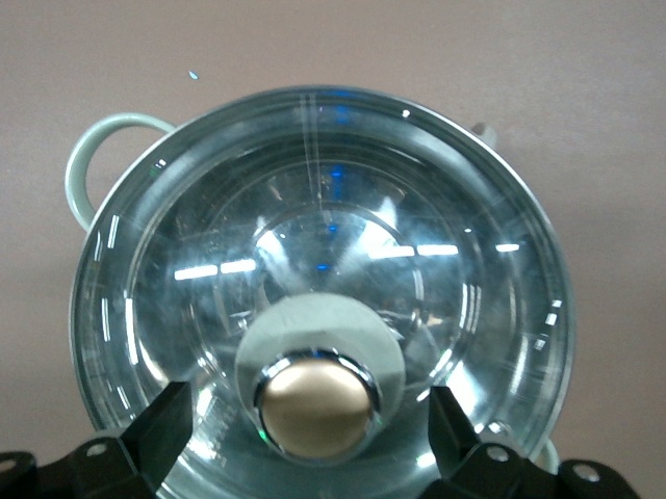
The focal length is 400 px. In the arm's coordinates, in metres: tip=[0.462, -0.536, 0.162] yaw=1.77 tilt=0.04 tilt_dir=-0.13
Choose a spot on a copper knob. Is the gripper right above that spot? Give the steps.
Copper knob: pixel (314, 402)
Spot straight below the gripper: (310, 406)
Offset right in the image ≈ 0.004 m
Offset up in the image ≈ 0.015 m
Image right, in the arm's axes = (cos(yaw), sin(yaw)) = (cos(1.77), sin(1.77)) = (-0.198, 0.980)
Image up, in the arm's axes = (-sin(yaw), cos(yaw)) = (-0.980, -0.198)
Move = offset right · image right + offset up · image up = 0.004 · (-0.198, 0.980) + 0.015 · (-0.980, -0.198) = (-0.015, 0.001) m
New position = tip + move = (0.462, -0.536) + (-0.015, 0.001) = (0.447, -0.535) m
Length of the move = √((-0.015)² + 0.001²) = 0.015 m
Lined up (within 0.02 m)? 0.015 < 0.02, so yes
